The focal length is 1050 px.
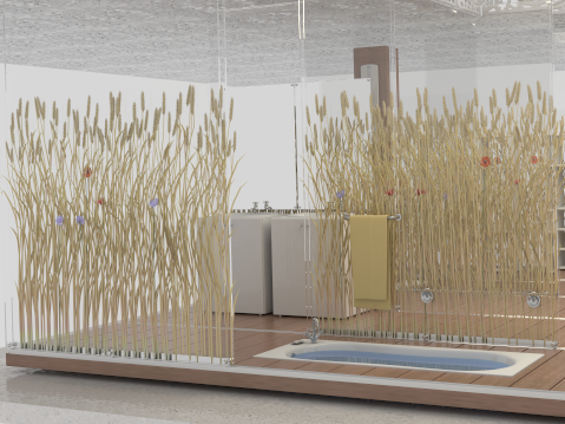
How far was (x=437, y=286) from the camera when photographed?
698 cm

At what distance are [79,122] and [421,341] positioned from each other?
2.72 m

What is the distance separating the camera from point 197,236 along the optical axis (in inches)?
255

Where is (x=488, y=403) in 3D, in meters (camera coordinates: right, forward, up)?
(1.11, 5.65, -1.03)

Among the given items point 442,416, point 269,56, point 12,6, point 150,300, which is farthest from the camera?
point 269,56

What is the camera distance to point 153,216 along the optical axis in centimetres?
663

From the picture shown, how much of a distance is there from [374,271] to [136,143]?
72.8 inches

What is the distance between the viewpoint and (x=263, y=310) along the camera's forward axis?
854cm

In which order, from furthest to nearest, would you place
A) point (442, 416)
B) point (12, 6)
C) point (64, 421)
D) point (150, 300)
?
point (12, 6) → point (150, 300) → point (64, 421) → point (442, 416)

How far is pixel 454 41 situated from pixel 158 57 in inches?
77.2

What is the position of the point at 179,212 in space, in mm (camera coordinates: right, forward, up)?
(-639, 6535, 1)

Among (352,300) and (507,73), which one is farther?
(352,300)

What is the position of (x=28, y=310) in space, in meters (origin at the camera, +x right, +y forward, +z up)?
(-1.73, 7.18, -0.66)

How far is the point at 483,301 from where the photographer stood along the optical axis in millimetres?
6911

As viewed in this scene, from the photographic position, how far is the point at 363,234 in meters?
7.21

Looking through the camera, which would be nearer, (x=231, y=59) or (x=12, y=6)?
(x=12, y=6)

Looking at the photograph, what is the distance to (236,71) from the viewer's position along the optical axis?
920cm

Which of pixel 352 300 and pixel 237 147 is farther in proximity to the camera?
pixel 237 147

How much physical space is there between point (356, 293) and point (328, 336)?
42cm

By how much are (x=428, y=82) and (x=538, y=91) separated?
2.47 feet

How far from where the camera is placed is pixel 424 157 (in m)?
7.05

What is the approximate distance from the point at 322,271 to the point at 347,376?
1521 mm

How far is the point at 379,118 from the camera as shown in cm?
720
